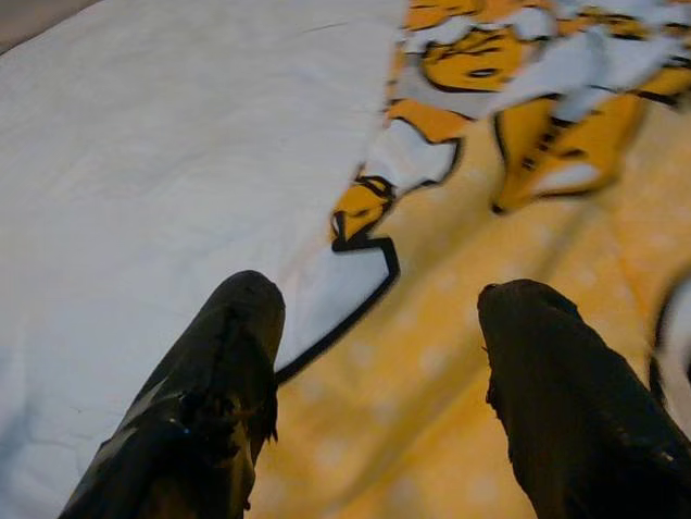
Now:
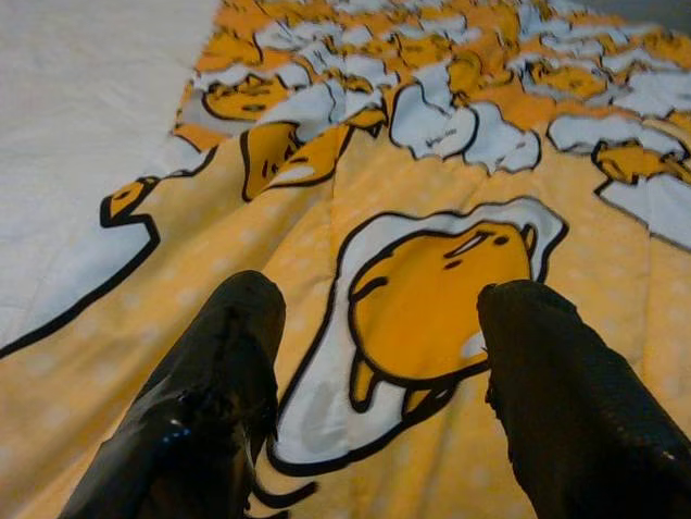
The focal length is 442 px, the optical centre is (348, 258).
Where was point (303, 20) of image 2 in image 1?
out of view
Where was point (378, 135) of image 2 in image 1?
[682, 107]
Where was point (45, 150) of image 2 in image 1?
[257, 135]
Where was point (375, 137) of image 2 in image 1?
[678, 111]
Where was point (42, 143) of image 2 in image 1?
[255, 126]
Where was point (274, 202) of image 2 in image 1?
[543, 224]
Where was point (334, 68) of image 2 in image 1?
[586, 7]
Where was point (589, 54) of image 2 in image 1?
out of view
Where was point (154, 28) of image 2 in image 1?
out of view
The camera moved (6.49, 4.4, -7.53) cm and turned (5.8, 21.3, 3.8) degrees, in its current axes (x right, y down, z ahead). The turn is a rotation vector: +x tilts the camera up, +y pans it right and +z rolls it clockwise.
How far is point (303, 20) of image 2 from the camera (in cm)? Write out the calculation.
Same point in image 1: out of view, so can't triangulate
Depth by eye: about 82.8 cm
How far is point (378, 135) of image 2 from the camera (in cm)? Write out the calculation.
Same point in image 1: (682, 107)
Lens distortion: small
With the camera's turn undone = (682, 107) rotated by (-5.8, -21.3, -3.8) degrees = (461, 164)
Parallax in x = 461 - 378 = 83 px
Pixels from centre = 461 - 348 = 113 px
Depth = (focal length * move right - pixels from centre * move ahead) / parallax = (442 * 6.49 - 113 * (-7.53)) / 83 = (2868.58 - (-850.89)) / 83 = 3719.47 / 83 = 44.8 cm
